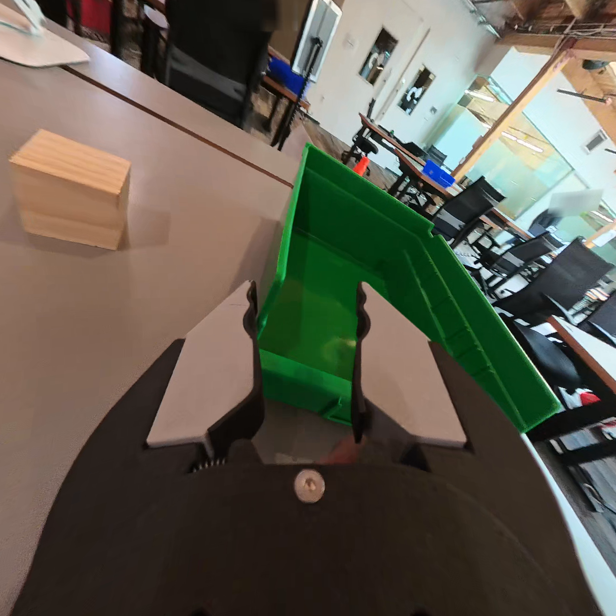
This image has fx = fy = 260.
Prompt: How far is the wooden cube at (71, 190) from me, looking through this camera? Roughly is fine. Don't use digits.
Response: sixteen centimetres

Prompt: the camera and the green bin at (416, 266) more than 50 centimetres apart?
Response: no

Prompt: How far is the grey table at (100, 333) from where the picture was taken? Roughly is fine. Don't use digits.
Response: sixteen centimetres

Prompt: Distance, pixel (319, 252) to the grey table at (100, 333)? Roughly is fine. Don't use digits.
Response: twenty-six centimetres

